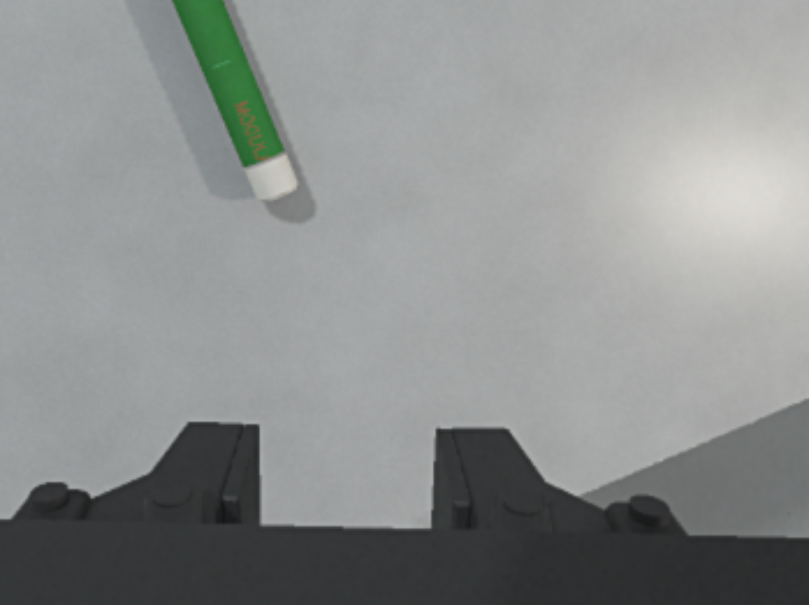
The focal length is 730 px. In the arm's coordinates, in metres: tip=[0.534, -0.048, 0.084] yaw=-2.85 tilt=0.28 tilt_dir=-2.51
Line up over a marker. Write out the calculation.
Marker: at (200, 8)
Going straight down, the gripper lands at: (259, 328)
Error right in the picture ≈ -0.016 m
Error up in the picture ≈ 0.085 m
Picture right, in the arm's axes = (cos(yaw), sin(yaw)) = (cos(-2.85), sin(-2.85)) = (-0.958, -0.287)
Picture up, in the arm's axes = (-sin(yaw), cos(yaw)) = (0.287, -0.958)
Move = error right × picture right + error up × picture up = -0.016 × (-0.958, -0.287) + 0.085 × (0.287, -0.958) = (0.040, -0.077) m
Target = tip + move = (0.534, -0.048) + (0.040, -0.077) = (0.574, -0.125) m
Distance to move = √(0.040² + (-0.077)²) = 0.087 m
Lined up before moving (within 0.02 m)? 0.087 ≥ 0.02, so no
